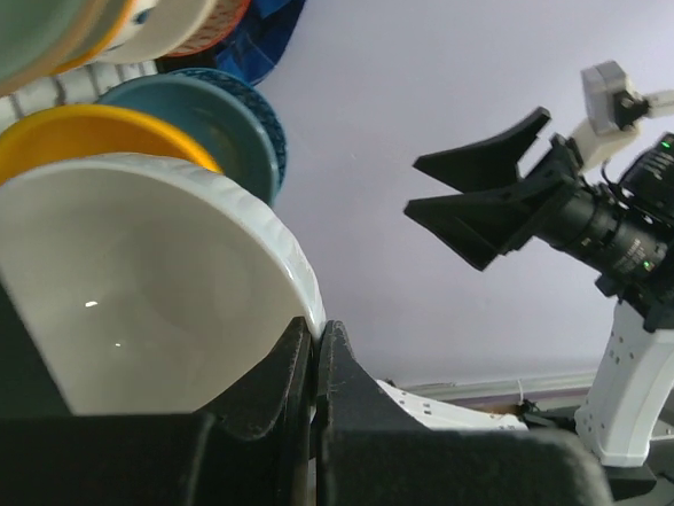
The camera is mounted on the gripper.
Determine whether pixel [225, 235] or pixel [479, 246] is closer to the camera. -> Pixel [225, 235].
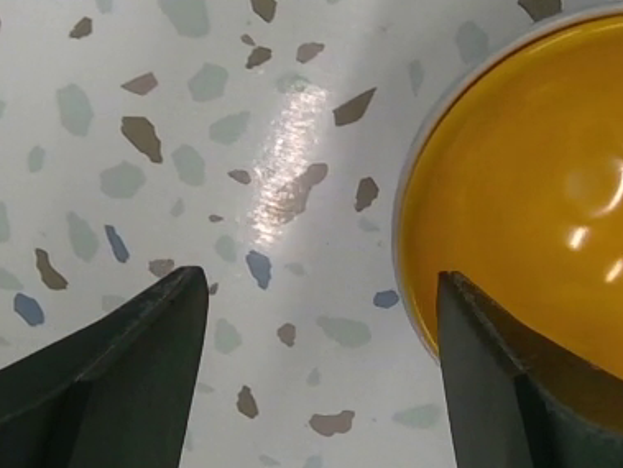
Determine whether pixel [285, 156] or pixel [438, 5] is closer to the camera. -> Pixel [438, 5].
